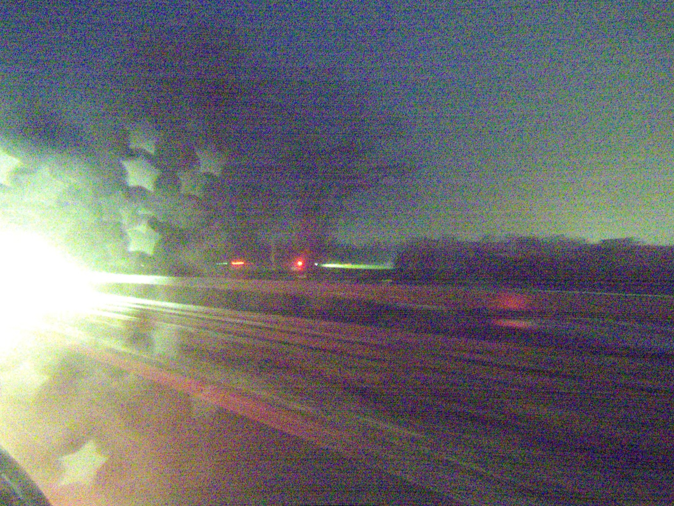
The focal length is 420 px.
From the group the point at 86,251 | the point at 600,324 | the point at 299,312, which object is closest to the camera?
the point at 600,324

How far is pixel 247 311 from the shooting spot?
776 inches

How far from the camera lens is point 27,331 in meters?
8.54

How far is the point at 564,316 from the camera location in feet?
10.3

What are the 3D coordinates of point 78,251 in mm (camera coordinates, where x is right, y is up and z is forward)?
(-15166, 103, 24586)

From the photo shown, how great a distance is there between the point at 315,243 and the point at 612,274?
2117 inches

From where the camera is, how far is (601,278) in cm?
5754

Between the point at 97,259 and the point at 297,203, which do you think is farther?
the point at 97,259

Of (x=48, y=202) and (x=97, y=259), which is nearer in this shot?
(x=97, y=259)

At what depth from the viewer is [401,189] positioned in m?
17.0

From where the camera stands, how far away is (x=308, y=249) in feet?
61.2

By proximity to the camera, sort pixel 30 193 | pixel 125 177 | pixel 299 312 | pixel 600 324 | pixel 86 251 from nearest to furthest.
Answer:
pixel 600 324 < pixel 125 177 < pixel 299 312 < pixel 86 251 < pixel 30 193

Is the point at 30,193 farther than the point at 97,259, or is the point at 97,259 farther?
the point at 30,193

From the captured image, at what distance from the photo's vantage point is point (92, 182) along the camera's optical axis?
14659mm

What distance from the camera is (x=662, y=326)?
2838mm

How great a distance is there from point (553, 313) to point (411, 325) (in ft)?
48.3

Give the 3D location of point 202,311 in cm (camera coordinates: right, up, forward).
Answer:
(-565, -240, 1771)

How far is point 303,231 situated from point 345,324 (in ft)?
14.3

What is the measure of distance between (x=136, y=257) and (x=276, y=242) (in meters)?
41.0

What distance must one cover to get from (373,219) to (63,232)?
62.6ft

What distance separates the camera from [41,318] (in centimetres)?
978

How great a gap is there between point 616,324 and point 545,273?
72413mm

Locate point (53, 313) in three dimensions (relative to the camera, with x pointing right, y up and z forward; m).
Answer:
(-7.52, -1.57, 11.12)
